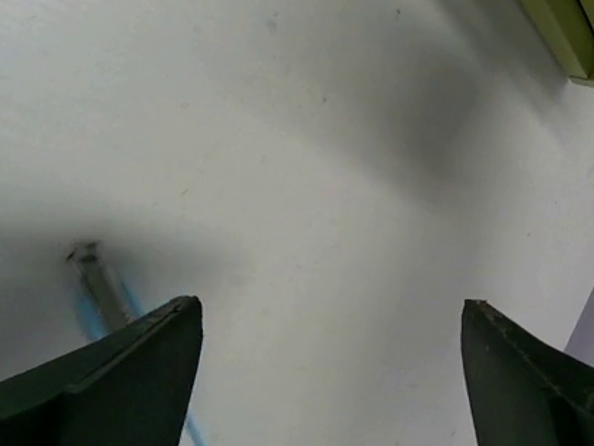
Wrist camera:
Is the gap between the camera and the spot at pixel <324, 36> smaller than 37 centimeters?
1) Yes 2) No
1) Yes
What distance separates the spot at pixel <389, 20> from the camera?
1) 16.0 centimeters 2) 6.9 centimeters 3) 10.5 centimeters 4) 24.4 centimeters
4) 24.4 centimeters
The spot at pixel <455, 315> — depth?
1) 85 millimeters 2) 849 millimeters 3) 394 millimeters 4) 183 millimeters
3) 394 millimeters
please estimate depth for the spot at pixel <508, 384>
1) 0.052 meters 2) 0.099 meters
2) 0.099 meters
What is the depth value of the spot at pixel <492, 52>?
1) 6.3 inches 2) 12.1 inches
2) 12.1 inches
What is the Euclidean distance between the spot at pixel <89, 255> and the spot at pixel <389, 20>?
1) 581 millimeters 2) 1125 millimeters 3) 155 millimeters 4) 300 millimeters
3) 155 millimeters
